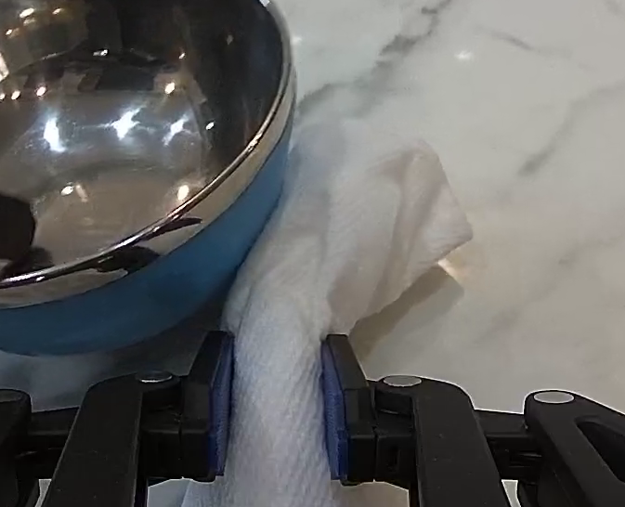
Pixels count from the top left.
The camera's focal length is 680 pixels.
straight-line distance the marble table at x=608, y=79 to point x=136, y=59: 0.184 m.
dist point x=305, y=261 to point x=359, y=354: 0.059 m.
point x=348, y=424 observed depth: 0.103 m.
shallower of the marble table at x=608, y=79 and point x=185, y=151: Point x=185, y=151.
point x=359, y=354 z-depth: 0.196 m.
